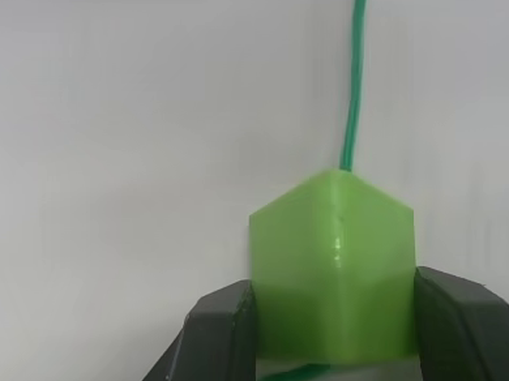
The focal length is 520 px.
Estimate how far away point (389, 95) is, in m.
0.118
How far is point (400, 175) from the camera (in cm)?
11.4
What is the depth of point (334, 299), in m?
0.082
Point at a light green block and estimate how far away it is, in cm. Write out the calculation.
Location: (333, 245)
Opposite edges: (332, 171), (332, 363)
Size in pixels = 363 - 171 = 192 px
True size ≈ 3.3 cm
Distance = focal length * true size / size in pixels = 520 * 3.3 / 192 = 8.9 cm
